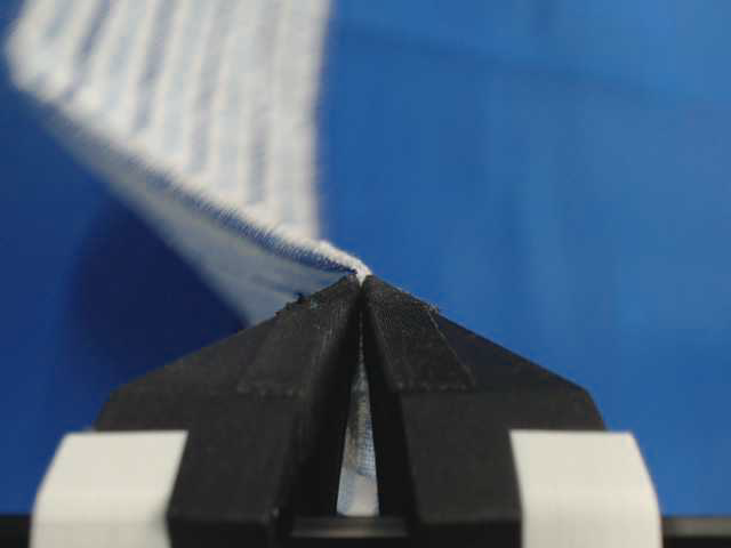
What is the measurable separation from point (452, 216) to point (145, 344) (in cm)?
14.5

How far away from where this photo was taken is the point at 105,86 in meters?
0.32

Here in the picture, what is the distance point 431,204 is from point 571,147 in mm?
83

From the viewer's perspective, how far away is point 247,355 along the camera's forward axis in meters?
0.09

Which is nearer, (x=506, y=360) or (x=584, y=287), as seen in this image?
(x=506, y=360)

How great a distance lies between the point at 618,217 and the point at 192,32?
218 mm

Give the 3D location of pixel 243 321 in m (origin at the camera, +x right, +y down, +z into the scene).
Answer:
(-0.044, 0.021, 0.293)

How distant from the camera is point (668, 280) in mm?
344

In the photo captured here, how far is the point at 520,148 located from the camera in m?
0.35

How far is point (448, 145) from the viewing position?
1.121 feet

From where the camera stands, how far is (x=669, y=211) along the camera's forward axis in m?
0.36

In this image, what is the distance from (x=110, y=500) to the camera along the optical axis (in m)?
0.06

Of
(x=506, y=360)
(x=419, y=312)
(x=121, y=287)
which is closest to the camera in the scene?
(x=506, y=360)

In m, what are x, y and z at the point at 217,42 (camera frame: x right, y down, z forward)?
(-0.062, -0.104, 0.332)

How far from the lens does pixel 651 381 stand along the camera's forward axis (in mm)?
326

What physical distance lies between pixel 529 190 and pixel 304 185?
108mm

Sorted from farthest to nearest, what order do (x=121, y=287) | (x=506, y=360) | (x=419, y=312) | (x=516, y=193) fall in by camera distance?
1. (x=516, y=193)
2. (x=121, y=287)
3. (x=419, y=312)
4. (x=506, y=360)

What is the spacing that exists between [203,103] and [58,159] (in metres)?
0.07

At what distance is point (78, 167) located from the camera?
30.1 centimetres

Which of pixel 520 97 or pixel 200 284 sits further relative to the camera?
pixel 520 97

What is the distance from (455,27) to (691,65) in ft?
0.44

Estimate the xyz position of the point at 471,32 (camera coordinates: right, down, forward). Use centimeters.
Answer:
(6.0, -12.0, 36.6)

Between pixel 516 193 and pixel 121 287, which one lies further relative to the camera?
pixel 516 193
